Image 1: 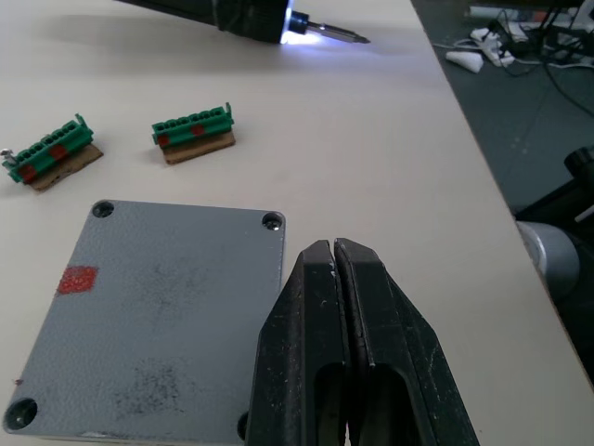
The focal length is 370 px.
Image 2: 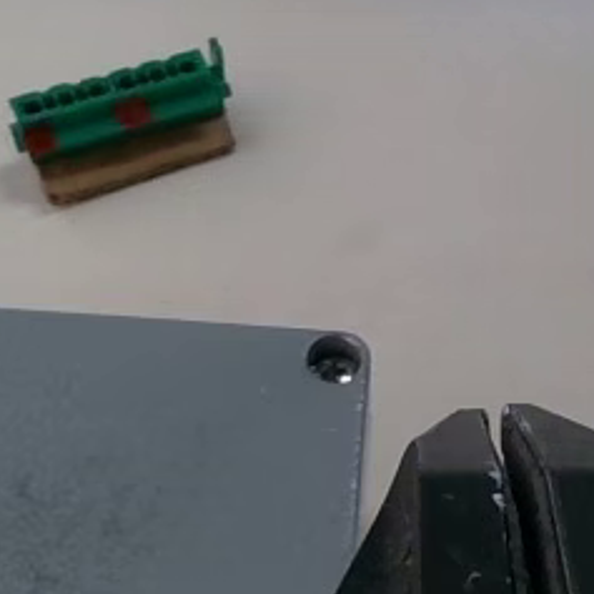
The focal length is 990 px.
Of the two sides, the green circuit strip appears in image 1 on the left.
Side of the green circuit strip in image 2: left.
